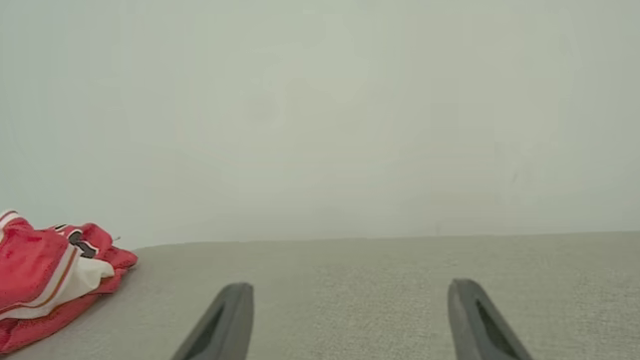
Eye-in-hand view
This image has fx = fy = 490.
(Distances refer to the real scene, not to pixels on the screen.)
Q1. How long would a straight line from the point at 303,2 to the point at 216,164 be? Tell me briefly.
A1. Estimated: 279 mm.

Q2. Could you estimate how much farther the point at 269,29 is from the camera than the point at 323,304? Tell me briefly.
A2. It's 274 mm farther away.

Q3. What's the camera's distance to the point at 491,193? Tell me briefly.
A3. Close to 592 mm.

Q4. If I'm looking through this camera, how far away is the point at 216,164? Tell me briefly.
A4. Estimated at 772 mm.

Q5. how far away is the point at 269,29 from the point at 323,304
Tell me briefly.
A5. It comes to 399 mm.

